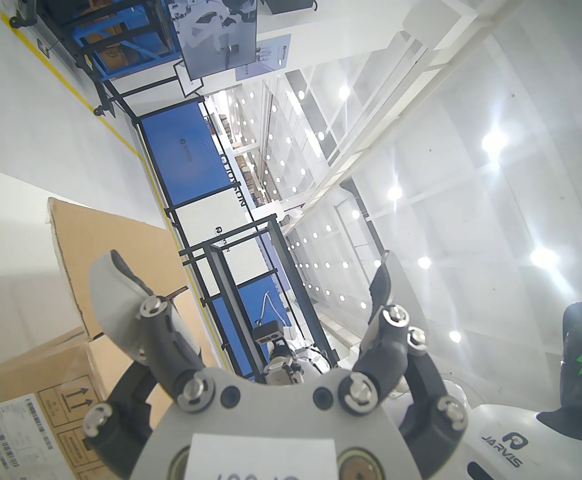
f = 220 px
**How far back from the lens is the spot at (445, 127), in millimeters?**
4295

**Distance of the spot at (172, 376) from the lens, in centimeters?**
6.2

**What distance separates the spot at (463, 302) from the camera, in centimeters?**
450.7

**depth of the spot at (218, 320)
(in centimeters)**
311.5

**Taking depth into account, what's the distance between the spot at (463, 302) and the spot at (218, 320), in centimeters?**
506.1

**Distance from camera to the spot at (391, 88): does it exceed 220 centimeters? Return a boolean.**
True

